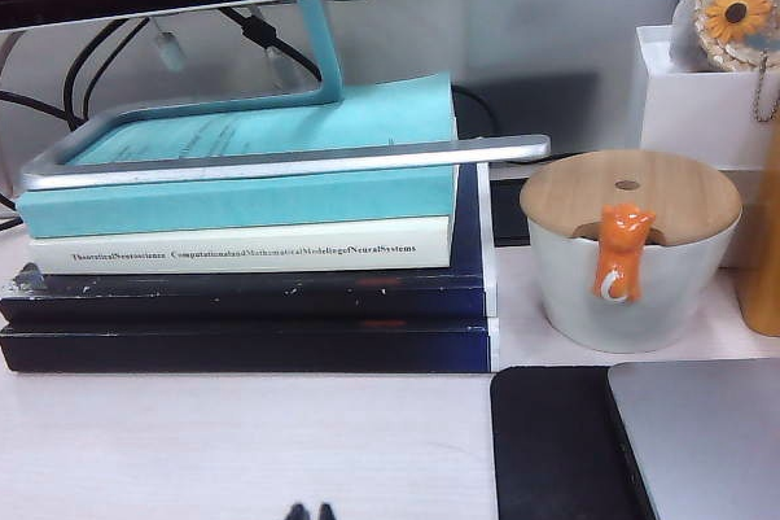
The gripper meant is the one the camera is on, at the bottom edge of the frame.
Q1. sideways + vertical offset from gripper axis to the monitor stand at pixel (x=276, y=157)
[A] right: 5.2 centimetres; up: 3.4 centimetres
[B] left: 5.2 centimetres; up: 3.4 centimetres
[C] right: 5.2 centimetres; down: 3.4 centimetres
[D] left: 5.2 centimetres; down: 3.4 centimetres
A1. [D] left: 5.2 centimetres; down: 3.4 centimetres

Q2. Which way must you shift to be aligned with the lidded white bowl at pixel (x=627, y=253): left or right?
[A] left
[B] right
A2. [B] right

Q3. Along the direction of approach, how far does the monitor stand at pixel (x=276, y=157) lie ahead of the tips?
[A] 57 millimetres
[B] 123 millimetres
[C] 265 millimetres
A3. [C] 265 millimetres

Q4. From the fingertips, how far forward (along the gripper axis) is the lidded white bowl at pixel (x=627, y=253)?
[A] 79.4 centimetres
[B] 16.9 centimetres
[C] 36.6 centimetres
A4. [B] 16.9 centimetres

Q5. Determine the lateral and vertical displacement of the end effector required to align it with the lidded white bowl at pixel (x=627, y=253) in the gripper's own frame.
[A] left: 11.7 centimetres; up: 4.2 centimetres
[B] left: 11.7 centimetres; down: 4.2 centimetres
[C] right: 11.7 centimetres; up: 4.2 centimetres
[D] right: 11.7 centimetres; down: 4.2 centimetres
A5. [D] right: 11.7 centimetres; down: 4.2 centimetres

